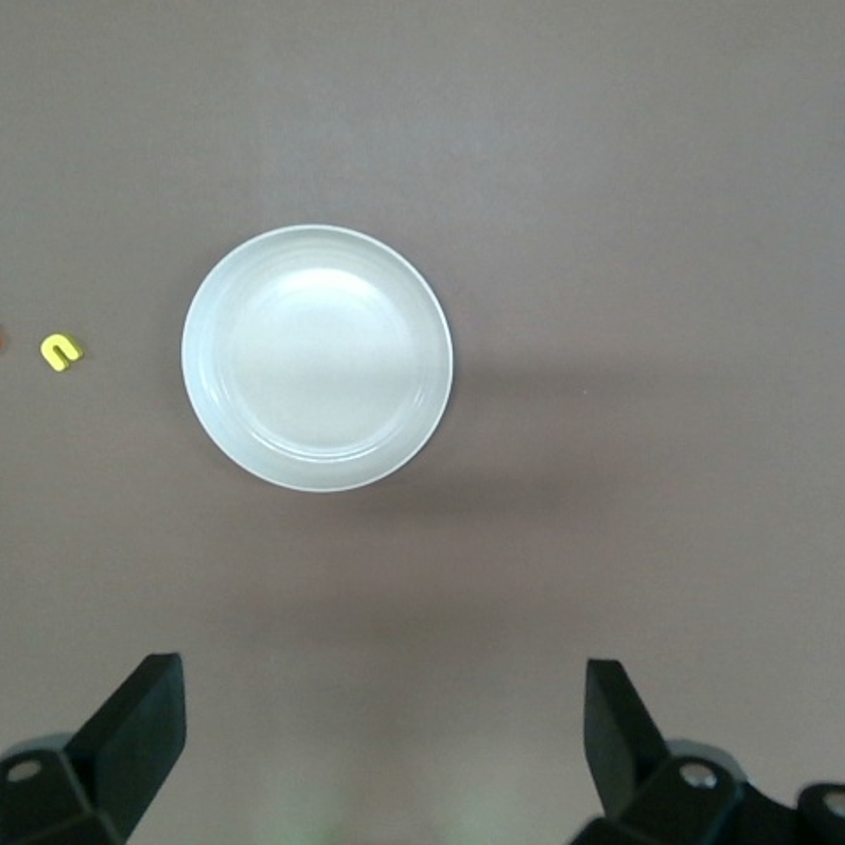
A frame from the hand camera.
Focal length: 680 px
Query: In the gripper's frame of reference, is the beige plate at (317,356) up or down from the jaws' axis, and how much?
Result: up 7.0 cm
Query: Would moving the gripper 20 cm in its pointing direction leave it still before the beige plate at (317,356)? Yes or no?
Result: yes
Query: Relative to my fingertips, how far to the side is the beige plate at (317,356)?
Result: left 7.6 cm
